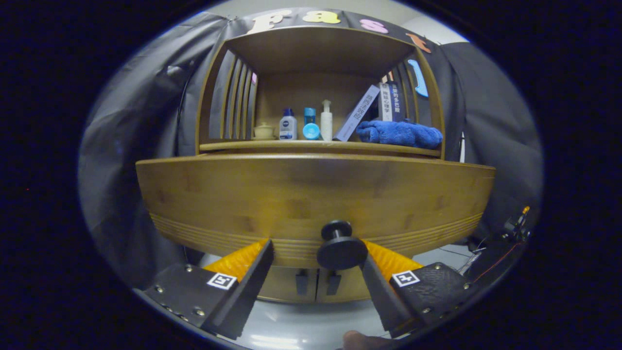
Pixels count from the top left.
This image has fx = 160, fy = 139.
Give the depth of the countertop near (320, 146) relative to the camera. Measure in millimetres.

Roughly 284 millimetres from the viewpoint.

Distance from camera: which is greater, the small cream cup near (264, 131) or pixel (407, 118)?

The small cream cup near (264, 131).

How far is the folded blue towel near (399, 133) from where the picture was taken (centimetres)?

Looks like 27.3 centimetres.

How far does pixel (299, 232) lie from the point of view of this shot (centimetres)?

13.5 centimetres from the camera.

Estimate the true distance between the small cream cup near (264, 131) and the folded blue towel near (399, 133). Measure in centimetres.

The distance is about 42.6 centimetres.

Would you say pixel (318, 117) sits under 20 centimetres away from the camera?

no

